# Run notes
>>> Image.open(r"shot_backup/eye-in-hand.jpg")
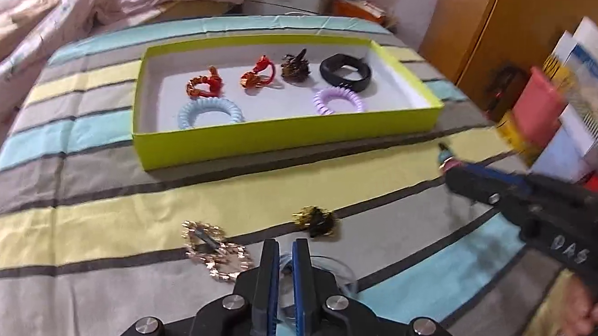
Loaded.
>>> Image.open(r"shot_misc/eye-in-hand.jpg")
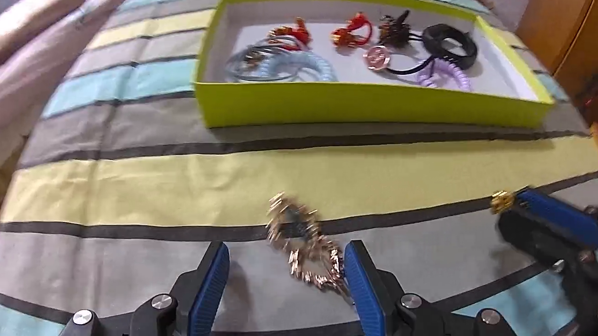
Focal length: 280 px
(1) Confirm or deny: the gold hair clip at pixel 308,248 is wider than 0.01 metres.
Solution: Yes.
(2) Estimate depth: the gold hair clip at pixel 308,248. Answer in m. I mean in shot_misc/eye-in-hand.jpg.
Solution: 0.13
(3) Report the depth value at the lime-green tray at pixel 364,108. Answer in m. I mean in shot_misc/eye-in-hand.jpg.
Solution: 0.16
